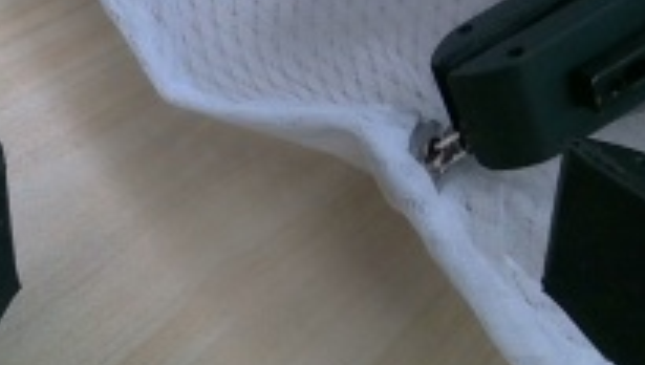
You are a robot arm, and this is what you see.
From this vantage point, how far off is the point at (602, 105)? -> Approximately 12.9cm.
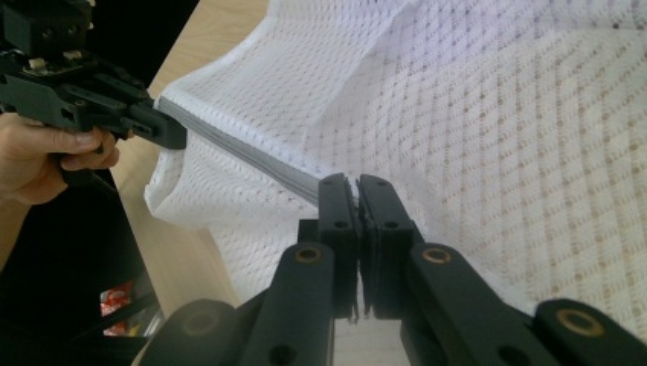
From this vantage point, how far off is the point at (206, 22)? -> Approximately 43.5cm.
